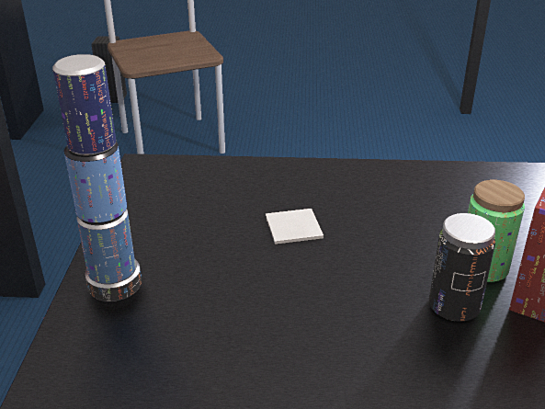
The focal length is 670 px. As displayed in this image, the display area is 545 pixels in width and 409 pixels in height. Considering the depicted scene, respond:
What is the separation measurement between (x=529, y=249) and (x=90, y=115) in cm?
63.5

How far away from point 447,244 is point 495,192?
0.473 ft

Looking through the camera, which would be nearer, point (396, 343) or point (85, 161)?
point (85, 161)

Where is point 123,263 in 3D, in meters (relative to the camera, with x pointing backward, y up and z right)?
(-1.007, -0.089, -0.225)

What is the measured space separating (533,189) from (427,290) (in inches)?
15.71

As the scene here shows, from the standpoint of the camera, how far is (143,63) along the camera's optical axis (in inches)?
111.09

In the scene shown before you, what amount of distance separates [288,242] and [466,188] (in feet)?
1.291

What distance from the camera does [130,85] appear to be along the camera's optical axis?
2773mm

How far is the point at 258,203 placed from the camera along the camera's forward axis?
4.168 ft

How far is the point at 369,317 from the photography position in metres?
1.008

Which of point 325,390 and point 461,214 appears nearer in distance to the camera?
point 325,390

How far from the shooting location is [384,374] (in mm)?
914

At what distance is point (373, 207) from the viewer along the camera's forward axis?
1259 millimetres

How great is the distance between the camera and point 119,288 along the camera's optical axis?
1023 millimetres

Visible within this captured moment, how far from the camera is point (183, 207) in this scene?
1.260 meters

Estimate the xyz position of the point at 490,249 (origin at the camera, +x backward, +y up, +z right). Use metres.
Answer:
(-0.933, -0.063, 0.303)

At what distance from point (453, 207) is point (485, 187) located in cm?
22.7

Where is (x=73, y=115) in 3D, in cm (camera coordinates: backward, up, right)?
(-86.8, 11.6, -25.9)

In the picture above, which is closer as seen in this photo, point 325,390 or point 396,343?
point 325,390

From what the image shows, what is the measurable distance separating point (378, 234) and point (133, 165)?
1.761ft

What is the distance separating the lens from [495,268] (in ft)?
3.457
